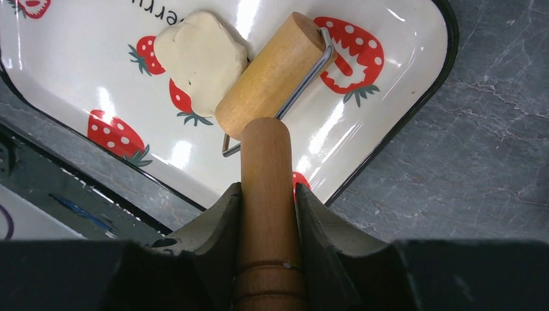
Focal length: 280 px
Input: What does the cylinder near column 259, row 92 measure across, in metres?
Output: 0.033 metres
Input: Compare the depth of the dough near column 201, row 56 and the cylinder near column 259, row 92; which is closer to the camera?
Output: the cylinder
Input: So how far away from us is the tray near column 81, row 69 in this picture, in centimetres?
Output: 27.1 centimetres
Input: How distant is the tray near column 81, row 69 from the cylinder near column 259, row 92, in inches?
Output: 7.9 inches
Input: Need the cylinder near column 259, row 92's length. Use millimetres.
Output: 98 millimetres
